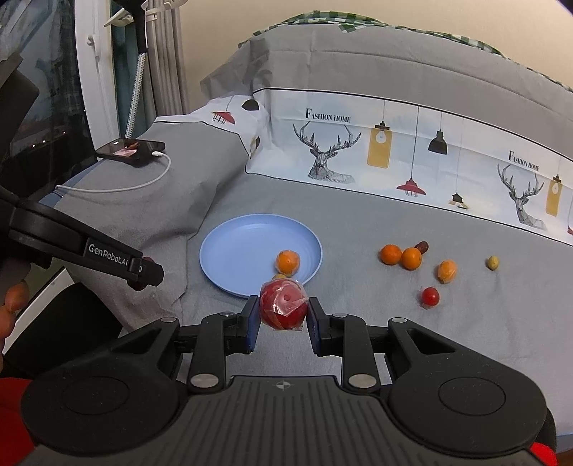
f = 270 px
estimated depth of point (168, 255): 0.403 meters.
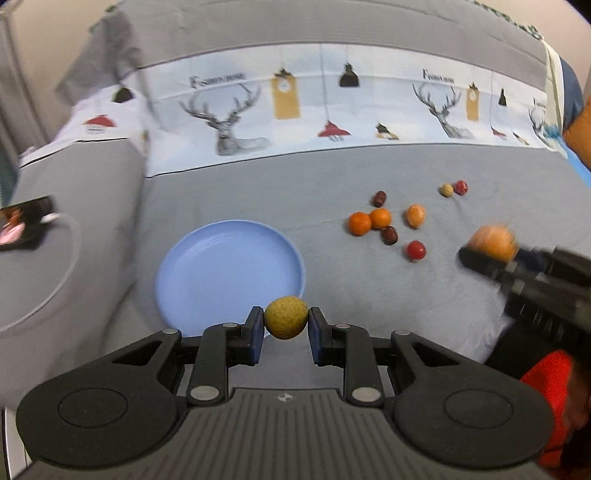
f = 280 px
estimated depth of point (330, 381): 0.285 meters.
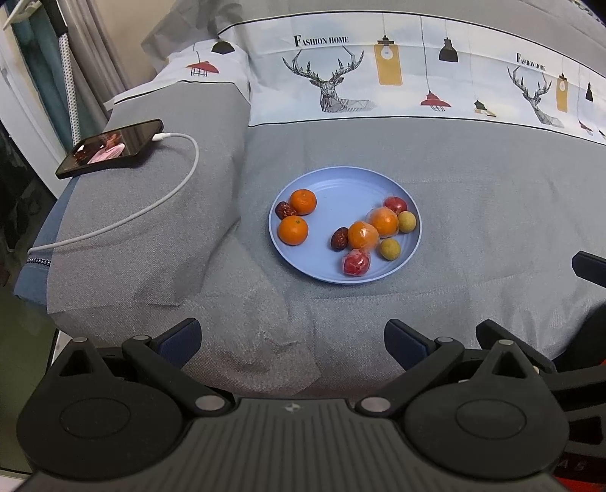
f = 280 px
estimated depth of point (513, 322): 0.256 meters.
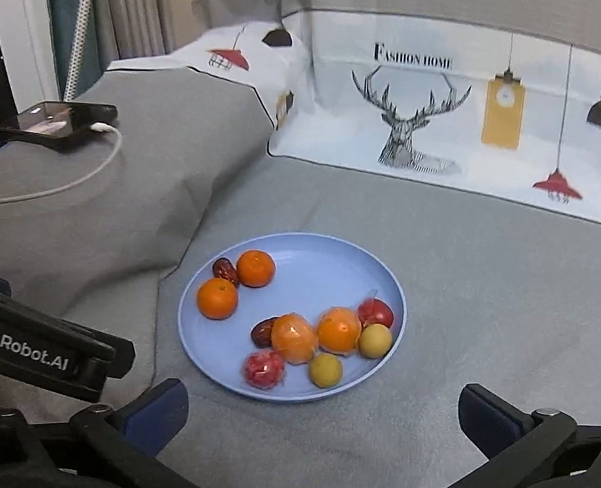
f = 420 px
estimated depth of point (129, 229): 0.353 meters.
